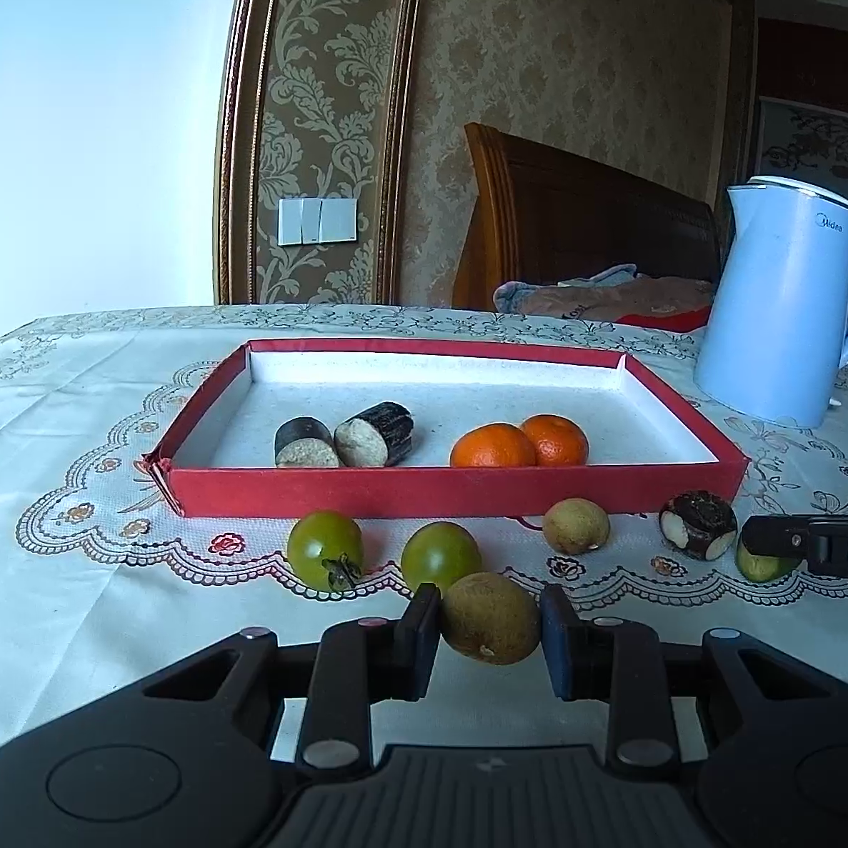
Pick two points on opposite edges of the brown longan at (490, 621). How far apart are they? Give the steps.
Actual size ≈ 2.5 cm
Edges: (489, 572), (492, 664)
Size in the image = √((492 - 489)² + (664 - 572)²) = 92 px
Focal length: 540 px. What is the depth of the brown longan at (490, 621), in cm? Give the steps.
Depth = focal length · actual size / size in the image = 540 · 2.5 / 92 = 14.7 cm
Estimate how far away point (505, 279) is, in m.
1.213
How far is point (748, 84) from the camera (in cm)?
223.8
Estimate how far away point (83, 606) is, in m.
0.170
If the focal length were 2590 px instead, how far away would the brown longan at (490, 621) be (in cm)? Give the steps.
Depth = focal length · actual size / size in the image = 2590 · 2.5 / 92 = 70.4 cm
